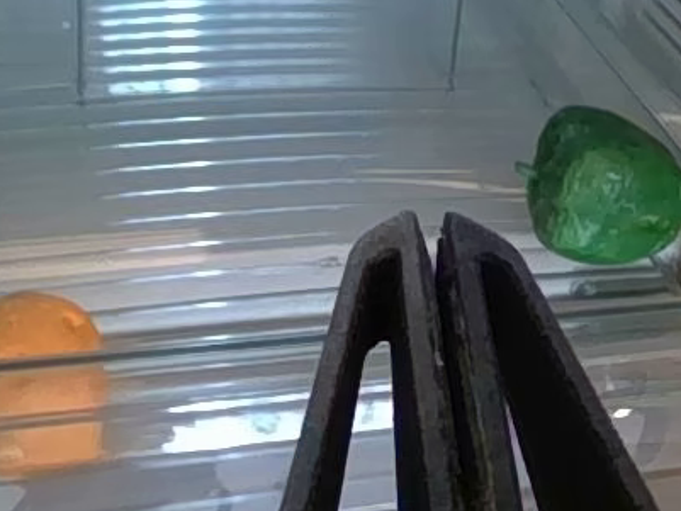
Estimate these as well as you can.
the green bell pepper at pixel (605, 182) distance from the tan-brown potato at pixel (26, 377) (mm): 335
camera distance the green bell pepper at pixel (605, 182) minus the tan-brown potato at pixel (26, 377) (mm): 240
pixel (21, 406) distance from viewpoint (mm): 315
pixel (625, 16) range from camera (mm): 711
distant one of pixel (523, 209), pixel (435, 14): pixel (435, 14)
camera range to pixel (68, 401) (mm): 319
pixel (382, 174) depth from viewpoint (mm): 662
